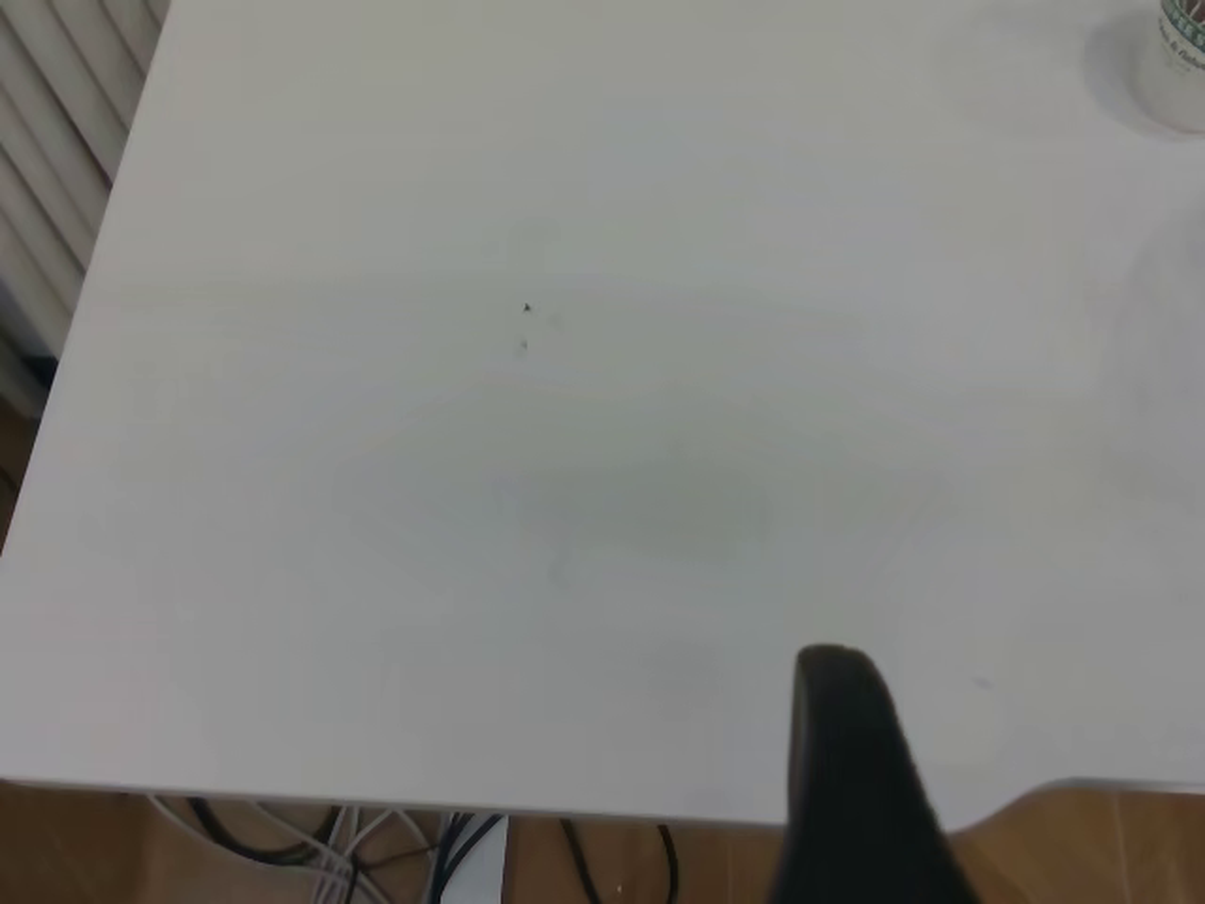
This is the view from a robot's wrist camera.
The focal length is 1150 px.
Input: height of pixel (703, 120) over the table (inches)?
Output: 0.0 inches.
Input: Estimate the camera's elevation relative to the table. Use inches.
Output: 18.5 inches.
